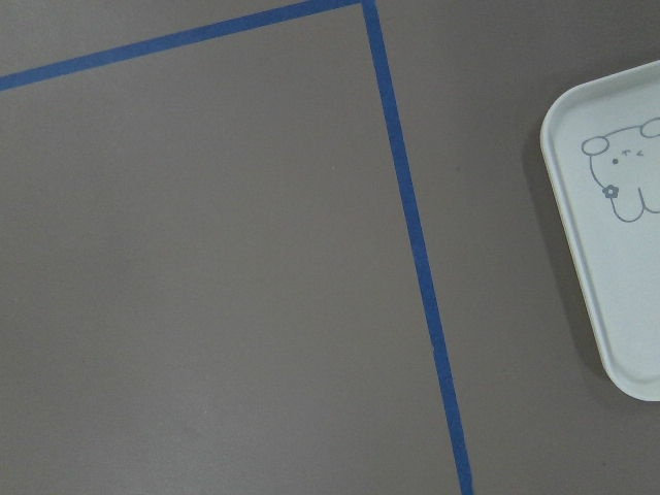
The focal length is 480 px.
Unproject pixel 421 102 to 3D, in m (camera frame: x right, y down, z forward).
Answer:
(0.063, -0.103, 0.334)

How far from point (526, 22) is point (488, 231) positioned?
14.5 cm

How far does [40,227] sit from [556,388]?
15.42 inches

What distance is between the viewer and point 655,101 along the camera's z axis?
12.73 inches

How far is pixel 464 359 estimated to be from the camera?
343 mm

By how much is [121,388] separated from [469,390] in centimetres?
25.6

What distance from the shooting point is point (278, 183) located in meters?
0.342

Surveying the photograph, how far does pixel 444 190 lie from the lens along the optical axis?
33.6 centimetres

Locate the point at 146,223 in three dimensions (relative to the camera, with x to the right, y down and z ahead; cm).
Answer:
(-13.3, -2.0, 34.9)

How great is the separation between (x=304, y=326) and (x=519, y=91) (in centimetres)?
22.2

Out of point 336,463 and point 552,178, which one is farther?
point 336,463

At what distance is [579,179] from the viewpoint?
1.080ft

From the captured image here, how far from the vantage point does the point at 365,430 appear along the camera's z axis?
0.350 m

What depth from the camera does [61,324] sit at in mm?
357

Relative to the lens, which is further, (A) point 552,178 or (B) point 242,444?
(B) point 242,444

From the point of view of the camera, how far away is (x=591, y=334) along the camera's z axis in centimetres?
33.7

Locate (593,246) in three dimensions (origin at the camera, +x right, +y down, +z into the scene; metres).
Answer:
(0.182, -0.002, 0.332)

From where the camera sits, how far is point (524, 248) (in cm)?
33.6

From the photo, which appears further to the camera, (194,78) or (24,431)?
(24,431)

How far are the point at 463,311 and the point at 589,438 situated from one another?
128 mm

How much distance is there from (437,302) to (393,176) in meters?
0.095
